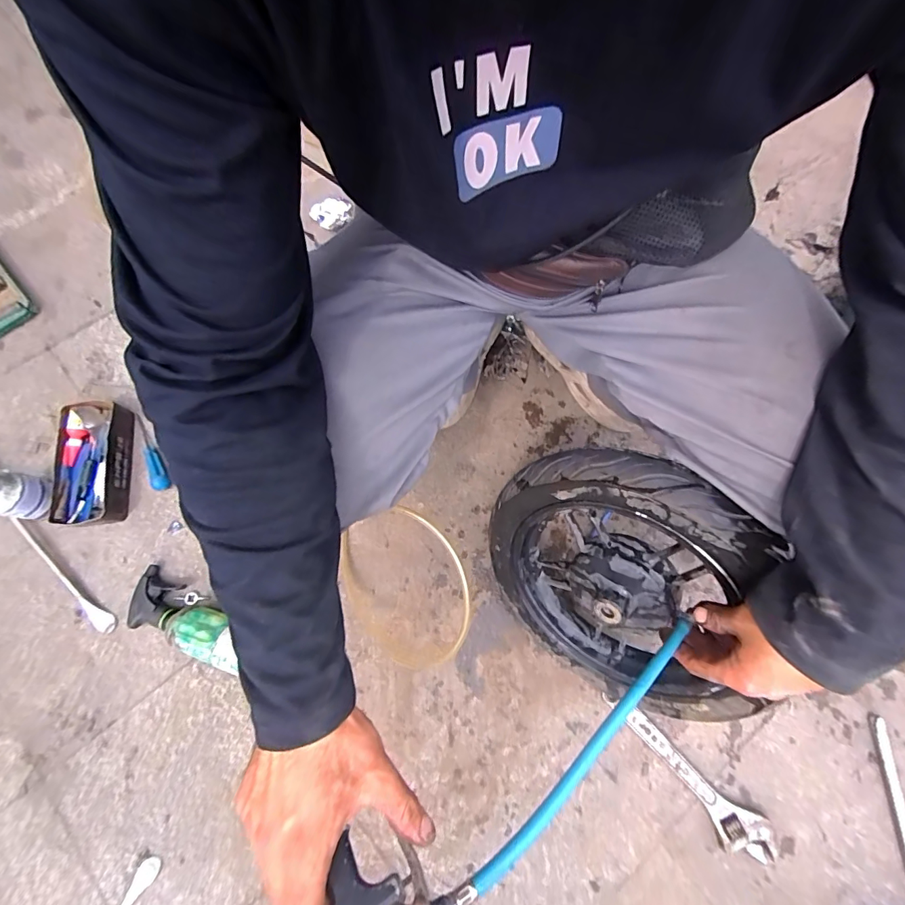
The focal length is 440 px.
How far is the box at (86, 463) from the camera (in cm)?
68.9
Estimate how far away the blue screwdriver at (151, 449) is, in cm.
71.0
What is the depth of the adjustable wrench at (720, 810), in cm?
60.6
